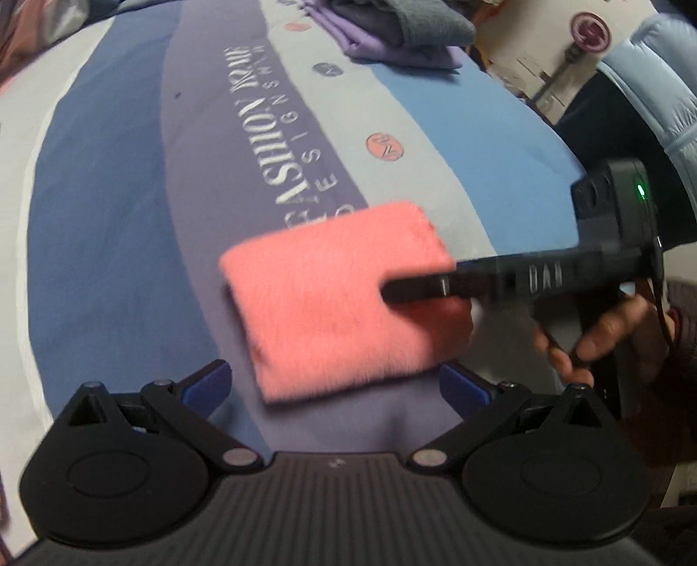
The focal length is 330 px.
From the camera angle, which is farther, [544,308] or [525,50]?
[525,50]

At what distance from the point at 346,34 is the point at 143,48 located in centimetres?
28.5

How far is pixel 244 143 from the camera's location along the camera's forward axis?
0.25 meters

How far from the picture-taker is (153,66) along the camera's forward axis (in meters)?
0.27

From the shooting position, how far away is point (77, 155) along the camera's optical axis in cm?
20.9

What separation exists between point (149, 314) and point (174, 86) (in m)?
0.24

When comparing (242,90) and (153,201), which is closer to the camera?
(153,201)

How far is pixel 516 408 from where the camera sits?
0.251 feet

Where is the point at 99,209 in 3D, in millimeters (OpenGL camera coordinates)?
(-188, 61, -201)

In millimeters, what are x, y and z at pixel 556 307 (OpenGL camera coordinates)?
(126, -12, -158)

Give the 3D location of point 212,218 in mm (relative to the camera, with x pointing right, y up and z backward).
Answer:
(-92, 50, -222)

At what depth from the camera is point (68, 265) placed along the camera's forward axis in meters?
0.18

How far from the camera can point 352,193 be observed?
10.06 inches

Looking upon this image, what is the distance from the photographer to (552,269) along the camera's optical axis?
0.405 feet

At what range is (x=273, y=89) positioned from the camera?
0.29 m

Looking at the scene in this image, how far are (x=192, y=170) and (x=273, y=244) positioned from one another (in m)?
0.11

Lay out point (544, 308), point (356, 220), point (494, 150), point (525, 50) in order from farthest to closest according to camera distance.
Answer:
point (525, 50) → point (494, 150) → point (356, 220) → point (544, 308)

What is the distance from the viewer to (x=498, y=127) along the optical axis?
0.37 meters

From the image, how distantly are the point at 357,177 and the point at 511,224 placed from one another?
166 mm

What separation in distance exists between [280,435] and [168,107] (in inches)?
11.91

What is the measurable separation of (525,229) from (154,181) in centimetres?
35.4

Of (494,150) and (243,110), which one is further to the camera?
(494,150)

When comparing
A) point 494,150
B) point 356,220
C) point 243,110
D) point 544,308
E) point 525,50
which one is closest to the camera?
point 544,308
